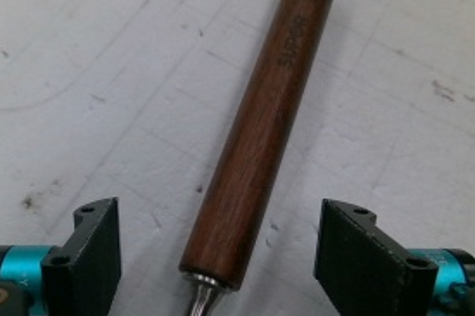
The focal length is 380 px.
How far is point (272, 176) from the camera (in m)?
0.107
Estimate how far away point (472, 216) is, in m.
0.118
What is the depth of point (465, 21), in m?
0.144
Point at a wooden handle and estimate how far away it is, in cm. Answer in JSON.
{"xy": [221, 239], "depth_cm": 9.6}
